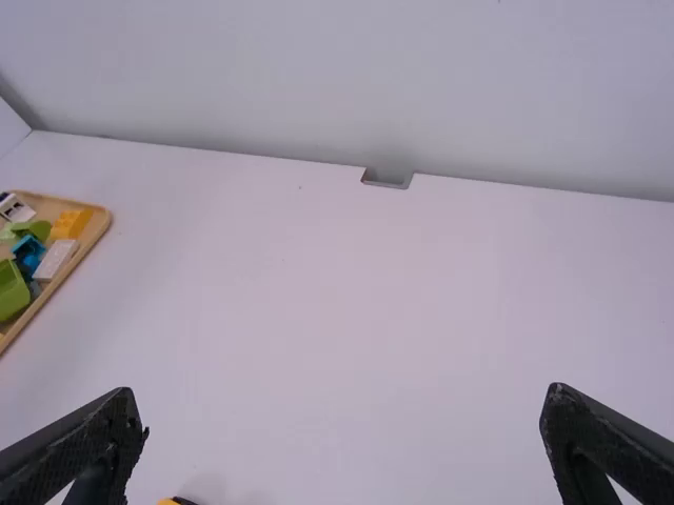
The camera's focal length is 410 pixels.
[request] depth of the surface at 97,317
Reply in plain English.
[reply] The photo places the surface at 97,317 at a depth of 19.4 inches.
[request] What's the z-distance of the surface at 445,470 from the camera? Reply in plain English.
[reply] The range from the camera to the surface at 445,470 is 12.8 inches.
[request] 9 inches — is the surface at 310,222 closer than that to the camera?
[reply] no
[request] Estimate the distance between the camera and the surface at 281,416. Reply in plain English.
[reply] Relative to the camera, the surface at 281,416 sits at a depth of 14.9 inches.
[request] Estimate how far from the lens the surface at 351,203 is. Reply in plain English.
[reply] The distance from the camera to the surface at 351,203 is 20.7 inches.
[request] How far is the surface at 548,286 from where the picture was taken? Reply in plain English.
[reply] From where the picture was taken, the surface at 548,286 is about 15.9 inches away.
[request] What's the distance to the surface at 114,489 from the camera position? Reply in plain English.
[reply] From the lens, the surface at 114,489 is about 3.3 inches away.
